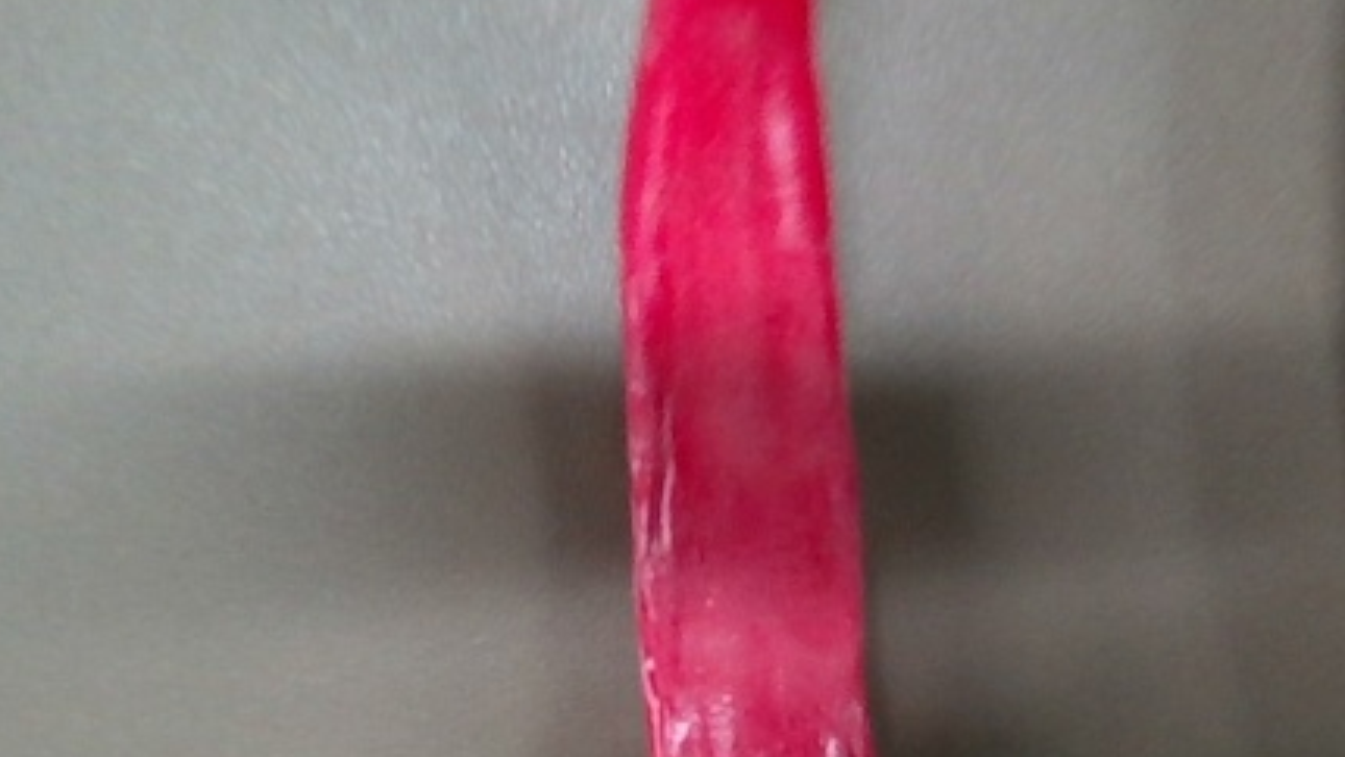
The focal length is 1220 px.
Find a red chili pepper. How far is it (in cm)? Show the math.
Position in the image: (746, 486)
Opposite edges: (630, 440), (849, 427)
Size in pixels = sqrt((849 - 630)^2 + (440 - 427)^2) = 219 px
True size ≈ 2.4 cm
Distance = focal length * true size / size in pixels = 1220 * 2.4 / 219 = 13.4 cm
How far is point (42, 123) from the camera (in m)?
0.137
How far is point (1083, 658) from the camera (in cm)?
15.7
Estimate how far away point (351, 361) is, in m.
0.144
